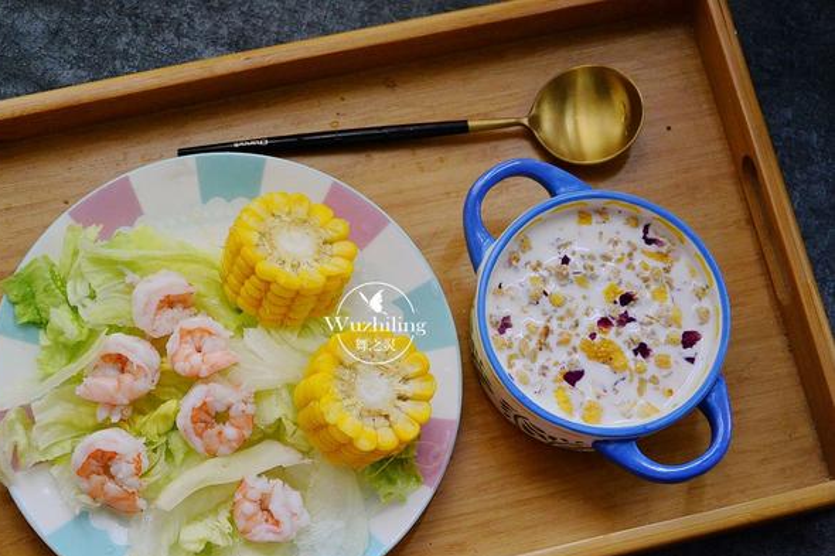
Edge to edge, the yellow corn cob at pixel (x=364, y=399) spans 54 mm.
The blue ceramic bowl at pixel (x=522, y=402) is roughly 110 mm across.
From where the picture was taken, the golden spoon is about 687 mm away.
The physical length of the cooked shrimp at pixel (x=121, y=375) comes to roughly 37 mm.
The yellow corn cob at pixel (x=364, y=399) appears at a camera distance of 623 mm.
